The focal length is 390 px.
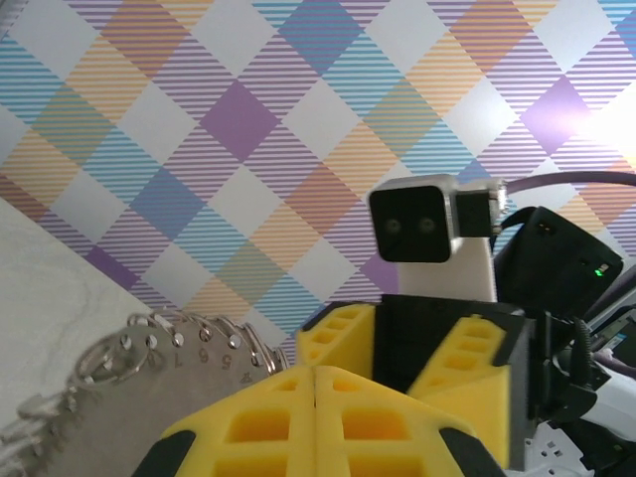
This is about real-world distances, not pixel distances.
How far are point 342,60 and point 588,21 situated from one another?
0.366m

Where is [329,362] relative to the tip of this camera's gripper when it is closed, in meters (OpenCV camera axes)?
(0.006, 0.014, 0.064)

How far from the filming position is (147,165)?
60.2cm

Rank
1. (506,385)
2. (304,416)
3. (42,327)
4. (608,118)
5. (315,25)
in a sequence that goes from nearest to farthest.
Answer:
(304,416)
(506,385)
(42,327)
(315,25)
(608,118)

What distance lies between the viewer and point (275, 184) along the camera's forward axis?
2.041ft

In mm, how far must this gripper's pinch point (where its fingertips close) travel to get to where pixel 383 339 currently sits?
116

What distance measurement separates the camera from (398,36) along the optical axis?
1.842 feet

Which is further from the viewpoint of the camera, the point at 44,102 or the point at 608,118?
the point at 608,118

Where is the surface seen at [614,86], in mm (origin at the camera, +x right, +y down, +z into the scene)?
(469, -237, 600)

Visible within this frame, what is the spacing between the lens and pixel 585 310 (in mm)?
239

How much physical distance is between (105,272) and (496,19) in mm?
724

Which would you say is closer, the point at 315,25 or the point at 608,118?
the point at 315,25

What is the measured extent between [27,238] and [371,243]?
50.0 centimetres

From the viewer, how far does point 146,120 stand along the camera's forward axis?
1.908 feet

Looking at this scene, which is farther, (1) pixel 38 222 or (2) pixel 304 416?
(1) pixel 38 222

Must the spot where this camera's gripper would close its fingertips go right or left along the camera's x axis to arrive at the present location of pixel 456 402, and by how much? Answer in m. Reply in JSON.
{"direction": "right", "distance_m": 0.045}

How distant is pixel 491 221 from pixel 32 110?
653 mm

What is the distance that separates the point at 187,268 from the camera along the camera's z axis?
0.657m

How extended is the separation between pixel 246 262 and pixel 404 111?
351mm

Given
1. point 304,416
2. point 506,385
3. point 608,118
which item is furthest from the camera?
point 608,118

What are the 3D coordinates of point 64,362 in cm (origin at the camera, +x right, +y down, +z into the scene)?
(-26.9, 13.3, 41.8)

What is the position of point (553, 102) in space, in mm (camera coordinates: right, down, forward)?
(376, -214, 603)

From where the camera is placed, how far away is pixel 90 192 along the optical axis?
60.9cm

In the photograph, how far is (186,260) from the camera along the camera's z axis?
65.3 cm

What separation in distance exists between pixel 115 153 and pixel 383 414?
631mm

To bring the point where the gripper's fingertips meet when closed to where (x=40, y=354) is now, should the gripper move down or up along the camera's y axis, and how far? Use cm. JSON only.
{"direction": "down", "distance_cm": 8.4}

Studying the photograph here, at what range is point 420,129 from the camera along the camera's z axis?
1.990ft
